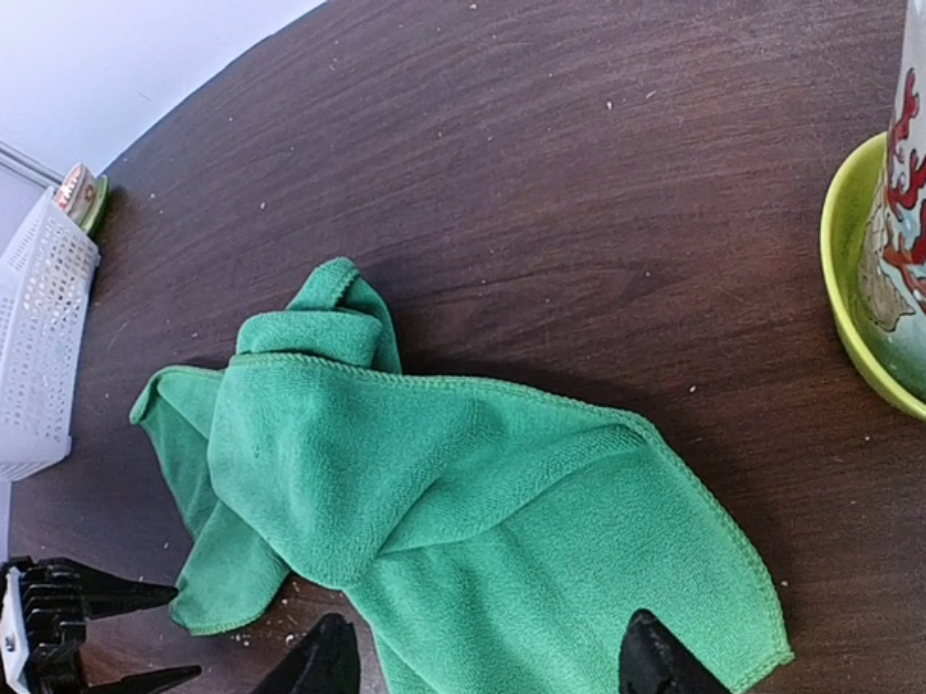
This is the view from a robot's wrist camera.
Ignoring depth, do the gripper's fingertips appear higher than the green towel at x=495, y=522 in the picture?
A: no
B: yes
A
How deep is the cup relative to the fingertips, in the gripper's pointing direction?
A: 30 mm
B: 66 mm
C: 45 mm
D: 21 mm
C
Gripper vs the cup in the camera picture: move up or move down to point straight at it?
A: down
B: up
B
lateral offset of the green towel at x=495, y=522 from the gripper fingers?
Right: 5 mm
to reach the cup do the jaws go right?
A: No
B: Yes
B
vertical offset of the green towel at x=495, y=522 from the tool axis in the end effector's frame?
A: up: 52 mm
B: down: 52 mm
B
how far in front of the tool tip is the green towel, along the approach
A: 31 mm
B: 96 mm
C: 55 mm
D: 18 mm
B
